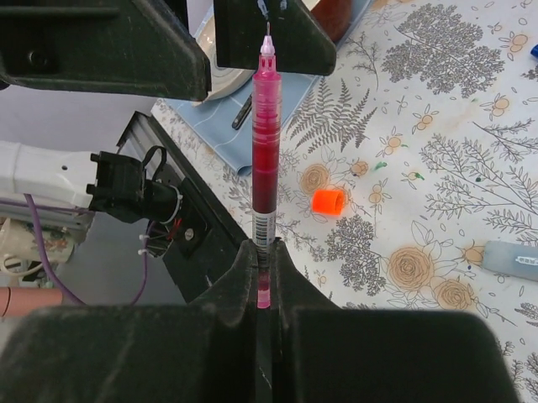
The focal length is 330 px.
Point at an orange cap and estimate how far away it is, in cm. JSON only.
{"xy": [328, 201], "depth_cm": 35.7}
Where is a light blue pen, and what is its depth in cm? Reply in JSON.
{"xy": [513, 260], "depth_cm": 24.1}
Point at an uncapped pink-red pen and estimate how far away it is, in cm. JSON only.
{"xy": [267, 143], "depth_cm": 11.6}
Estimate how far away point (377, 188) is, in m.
0.338
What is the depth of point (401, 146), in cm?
33.3
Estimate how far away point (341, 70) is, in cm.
40.5
